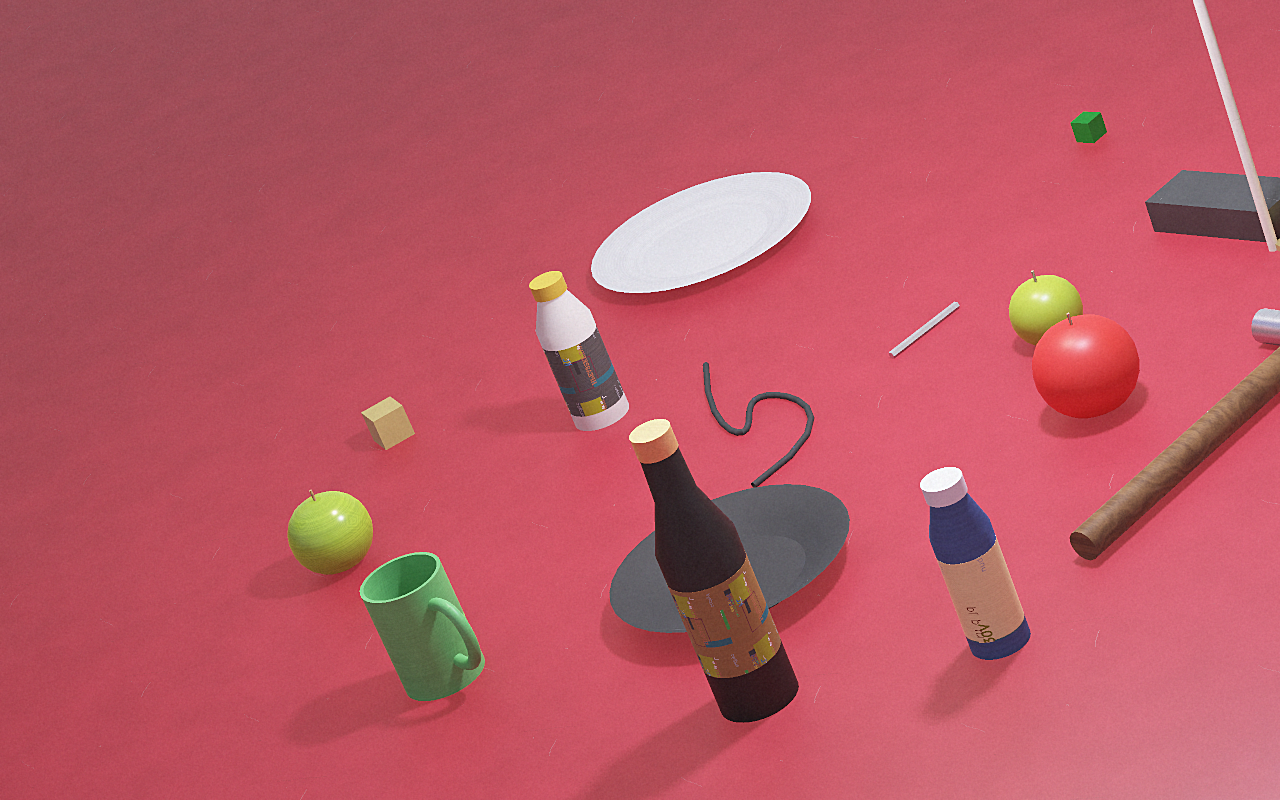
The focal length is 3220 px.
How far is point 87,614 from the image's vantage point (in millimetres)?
2832

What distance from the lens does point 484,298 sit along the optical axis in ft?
10.236

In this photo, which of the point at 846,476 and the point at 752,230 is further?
the point at 752,230

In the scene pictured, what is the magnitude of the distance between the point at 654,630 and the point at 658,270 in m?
0.677

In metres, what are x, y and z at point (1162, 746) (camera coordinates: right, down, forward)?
(0.340, 0.226, 2.099)

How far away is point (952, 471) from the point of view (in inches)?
87.36

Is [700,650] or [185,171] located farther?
[185,171]

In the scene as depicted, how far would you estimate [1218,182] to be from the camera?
270.6 centimetres

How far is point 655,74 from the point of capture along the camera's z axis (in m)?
3.476

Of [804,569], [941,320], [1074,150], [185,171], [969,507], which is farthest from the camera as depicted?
[185,171]

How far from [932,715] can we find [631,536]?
17.45 inches

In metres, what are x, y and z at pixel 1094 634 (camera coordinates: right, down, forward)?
(0.316, 0.163, 2.240)

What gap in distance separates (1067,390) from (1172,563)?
224 millimetres

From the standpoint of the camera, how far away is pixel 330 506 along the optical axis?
269.7cm

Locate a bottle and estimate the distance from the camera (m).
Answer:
(973,567), 2.222 m

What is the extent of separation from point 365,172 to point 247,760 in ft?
3.785

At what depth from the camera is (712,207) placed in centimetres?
309.8

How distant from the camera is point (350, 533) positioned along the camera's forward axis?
2.693 metres
